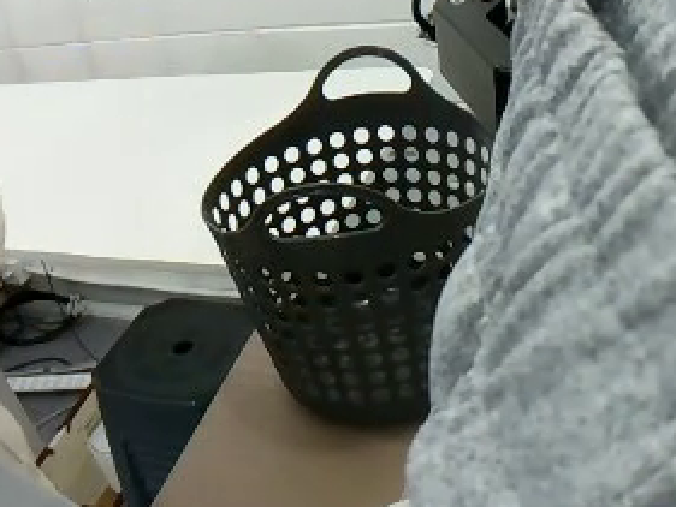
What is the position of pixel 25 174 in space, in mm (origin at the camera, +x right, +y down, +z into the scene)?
(-478, -113, 1267)

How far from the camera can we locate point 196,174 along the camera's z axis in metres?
1.166

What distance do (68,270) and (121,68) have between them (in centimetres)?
108.4

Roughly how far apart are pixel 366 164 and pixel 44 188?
0.600m

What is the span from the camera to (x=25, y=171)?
127.8cm

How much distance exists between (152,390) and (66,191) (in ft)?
1.015

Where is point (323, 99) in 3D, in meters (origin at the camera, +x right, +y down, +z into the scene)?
(-0.014, -0.140, 0.786)

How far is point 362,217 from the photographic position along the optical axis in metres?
0.838

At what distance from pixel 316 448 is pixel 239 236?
195mm

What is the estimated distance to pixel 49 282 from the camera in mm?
2241

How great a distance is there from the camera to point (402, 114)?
2.603 ft

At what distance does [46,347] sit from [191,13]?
0.885 meters

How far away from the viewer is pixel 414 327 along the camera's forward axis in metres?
0.646

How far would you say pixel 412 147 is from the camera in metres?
0.798

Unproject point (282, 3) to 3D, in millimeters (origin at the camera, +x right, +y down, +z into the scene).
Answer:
(-124, -532, 1806)

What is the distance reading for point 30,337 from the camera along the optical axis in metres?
2.120

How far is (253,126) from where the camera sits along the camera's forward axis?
1.269 m
